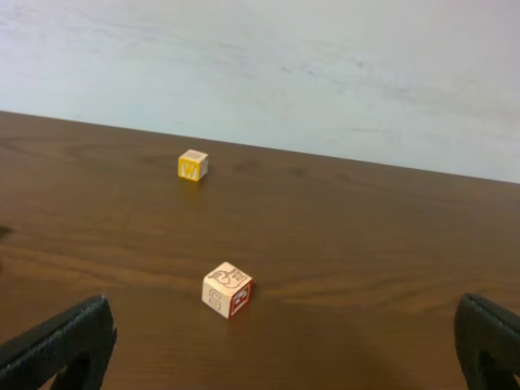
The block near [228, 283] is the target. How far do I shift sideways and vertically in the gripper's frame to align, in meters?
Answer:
Left by 0.043 metres, then down by 0.118 metres
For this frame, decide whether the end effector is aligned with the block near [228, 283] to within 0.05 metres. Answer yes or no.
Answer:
No
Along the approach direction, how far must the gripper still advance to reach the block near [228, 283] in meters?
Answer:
0.162 metres
